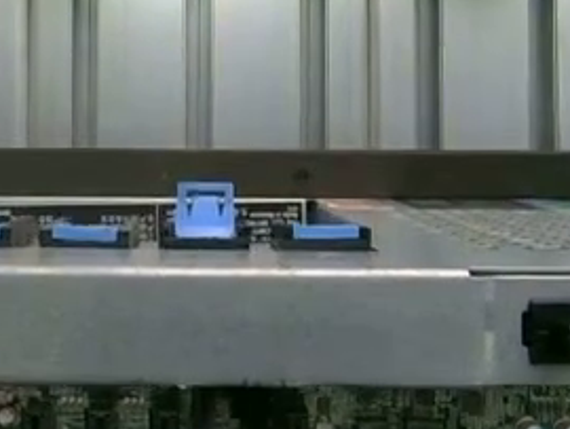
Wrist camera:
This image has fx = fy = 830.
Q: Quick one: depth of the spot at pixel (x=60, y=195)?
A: About 26.7 cm from the camera.
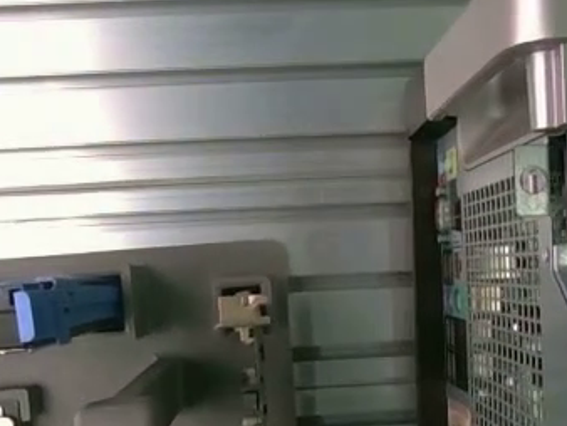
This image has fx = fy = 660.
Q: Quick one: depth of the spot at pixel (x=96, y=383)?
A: About 36.1 cm from the camera.
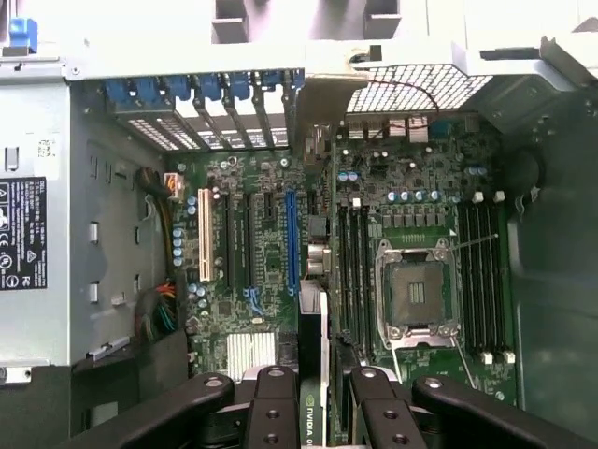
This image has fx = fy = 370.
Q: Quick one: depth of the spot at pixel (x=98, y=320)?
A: About 23.6 cm from the camera.
